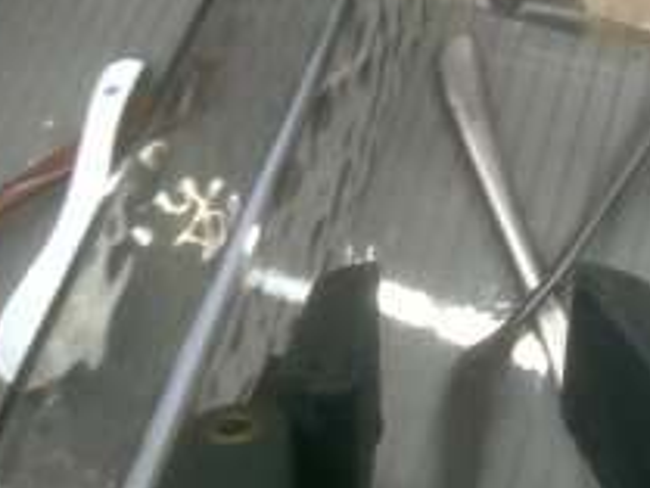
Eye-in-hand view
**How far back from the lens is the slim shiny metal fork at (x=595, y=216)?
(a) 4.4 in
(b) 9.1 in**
b

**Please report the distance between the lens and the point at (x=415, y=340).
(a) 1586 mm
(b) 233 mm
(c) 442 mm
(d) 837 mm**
b

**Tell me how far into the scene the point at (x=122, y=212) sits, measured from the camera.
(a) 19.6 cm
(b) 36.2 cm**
a

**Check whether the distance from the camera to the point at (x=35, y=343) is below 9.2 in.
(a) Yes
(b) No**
a

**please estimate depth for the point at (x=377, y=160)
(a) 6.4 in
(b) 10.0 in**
b

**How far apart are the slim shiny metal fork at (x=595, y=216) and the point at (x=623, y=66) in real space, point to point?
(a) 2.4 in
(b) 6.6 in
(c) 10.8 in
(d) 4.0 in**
a

